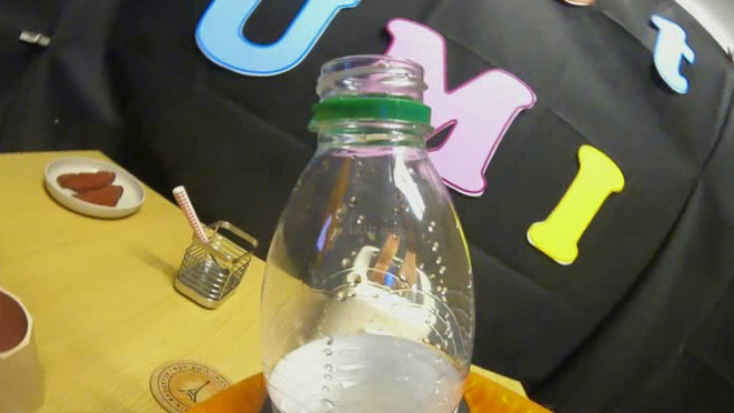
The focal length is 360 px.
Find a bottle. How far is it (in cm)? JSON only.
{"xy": [370, 302], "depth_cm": 8.4}
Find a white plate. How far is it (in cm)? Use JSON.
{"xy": [69, 163], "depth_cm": 55.9}
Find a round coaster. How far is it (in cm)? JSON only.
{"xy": [187, 383], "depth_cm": 28.8}
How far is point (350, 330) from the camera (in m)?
0.085
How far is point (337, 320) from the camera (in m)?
0.085
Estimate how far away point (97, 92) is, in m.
0.694
